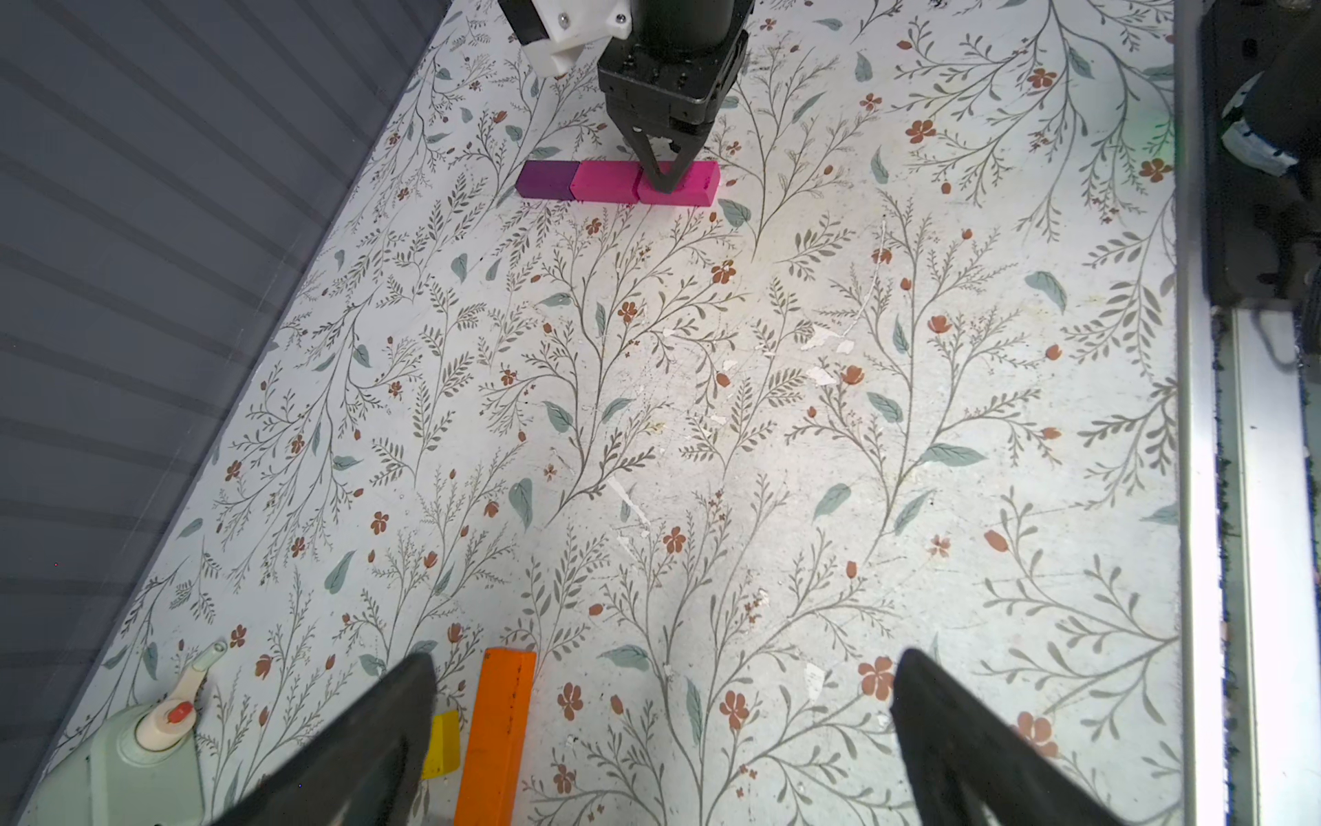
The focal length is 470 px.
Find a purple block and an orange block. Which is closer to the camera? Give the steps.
Purple block: at (548, 176), depth ≈ 40.1 cm
Orange block: at (488, 787), depth ≈ 25.3 cm
Depths: 25.3 < 40.1
Closer to the camera: orange block
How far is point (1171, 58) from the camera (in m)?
0.284
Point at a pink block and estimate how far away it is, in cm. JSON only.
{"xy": [607, 179], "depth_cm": 37.8}
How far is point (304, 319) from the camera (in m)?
0.466
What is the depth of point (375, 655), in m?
0.317
